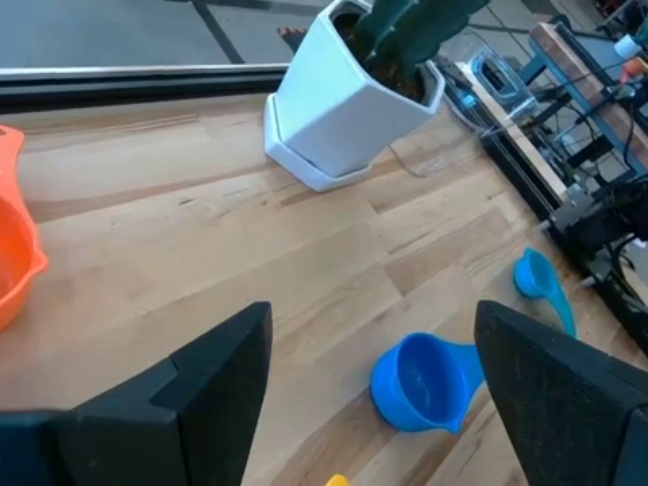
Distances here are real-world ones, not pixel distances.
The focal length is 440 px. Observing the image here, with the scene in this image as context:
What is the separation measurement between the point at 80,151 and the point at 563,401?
1.212 ft

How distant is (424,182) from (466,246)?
0.324ft

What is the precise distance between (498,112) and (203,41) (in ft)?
5.12

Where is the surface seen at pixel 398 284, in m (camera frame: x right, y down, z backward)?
(0.078, 0.043, -0.450)

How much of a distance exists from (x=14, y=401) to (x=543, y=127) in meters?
3.12

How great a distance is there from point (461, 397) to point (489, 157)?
471 millimetres

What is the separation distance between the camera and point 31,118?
13.33 inches

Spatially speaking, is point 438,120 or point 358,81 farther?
point 438,120

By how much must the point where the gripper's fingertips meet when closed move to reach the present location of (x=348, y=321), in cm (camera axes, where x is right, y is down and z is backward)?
(0.9, 5.1, -28.3)

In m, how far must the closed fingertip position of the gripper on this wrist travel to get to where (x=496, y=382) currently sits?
0.03

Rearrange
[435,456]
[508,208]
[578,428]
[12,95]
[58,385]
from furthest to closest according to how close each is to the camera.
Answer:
[508,208]
[435,456]
[12,95]
[58,385]
[578,428]

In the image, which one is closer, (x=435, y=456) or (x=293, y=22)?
(x=435, y=456)

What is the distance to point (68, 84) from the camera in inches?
13.90

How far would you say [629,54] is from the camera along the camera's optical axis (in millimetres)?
1998

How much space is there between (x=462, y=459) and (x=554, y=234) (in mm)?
436

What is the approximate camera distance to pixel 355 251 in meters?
0.44

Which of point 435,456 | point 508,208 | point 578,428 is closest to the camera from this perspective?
point 578,428

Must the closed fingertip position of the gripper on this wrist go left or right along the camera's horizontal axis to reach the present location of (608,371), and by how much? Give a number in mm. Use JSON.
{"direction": "right", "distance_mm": 31}

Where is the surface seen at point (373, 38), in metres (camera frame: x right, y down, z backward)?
(0.042, -0.173, -0.369)

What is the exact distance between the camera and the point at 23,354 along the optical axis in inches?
10.19

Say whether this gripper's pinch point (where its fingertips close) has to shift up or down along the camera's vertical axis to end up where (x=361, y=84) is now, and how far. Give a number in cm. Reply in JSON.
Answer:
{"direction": "up", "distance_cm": 14.5}

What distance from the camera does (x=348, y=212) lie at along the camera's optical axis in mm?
467

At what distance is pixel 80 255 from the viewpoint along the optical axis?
30.5cm

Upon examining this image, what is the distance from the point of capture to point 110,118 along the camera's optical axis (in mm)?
375

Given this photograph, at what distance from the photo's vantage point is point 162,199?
1.183ft

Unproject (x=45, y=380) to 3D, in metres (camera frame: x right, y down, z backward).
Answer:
(-0.162, 0.080, -0.258)

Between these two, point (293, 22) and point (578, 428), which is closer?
point (578, 428)
